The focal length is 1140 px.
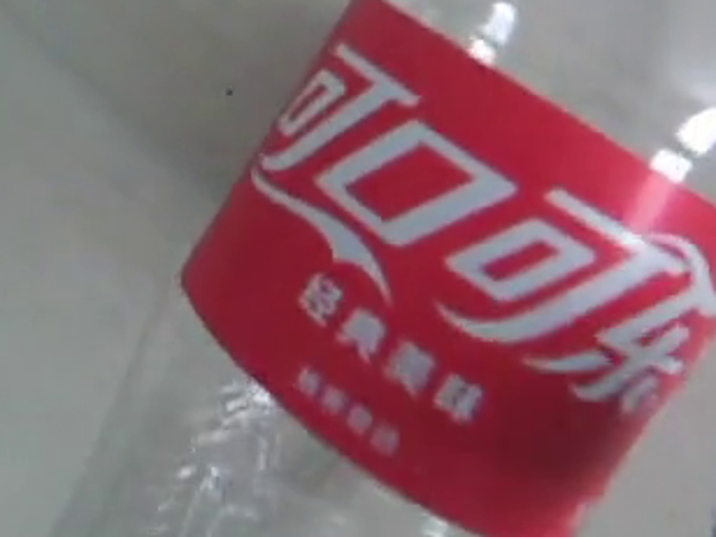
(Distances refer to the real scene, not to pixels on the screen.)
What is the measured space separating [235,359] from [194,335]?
0.061 meters

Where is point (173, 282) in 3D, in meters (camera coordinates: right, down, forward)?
(-0.032, 0.003, 0.200)

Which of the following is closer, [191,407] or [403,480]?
[403,480]

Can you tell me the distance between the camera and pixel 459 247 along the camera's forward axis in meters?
0.127

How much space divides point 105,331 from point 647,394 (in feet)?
0.331

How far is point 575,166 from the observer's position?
0.126 m

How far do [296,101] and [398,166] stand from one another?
0.024m

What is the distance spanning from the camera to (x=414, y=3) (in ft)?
0.441

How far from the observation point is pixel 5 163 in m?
0.202

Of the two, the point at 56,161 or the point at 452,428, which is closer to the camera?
the point at 452,428

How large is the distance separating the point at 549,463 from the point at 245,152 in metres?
0.085

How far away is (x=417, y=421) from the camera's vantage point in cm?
13.0

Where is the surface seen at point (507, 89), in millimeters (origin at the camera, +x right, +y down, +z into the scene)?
(17, -20, 127)

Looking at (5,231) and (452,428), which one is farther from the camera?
(5,231)

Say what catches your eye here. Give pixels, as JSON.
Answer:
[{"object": "clear cola bottle", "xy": [456, 280]}]

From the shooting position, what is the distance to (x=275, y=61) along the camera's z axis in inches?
7.63

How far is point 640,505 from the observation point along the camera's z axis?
0.193 meters

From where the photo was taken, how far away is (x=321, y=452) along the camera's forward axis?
0.140 metres
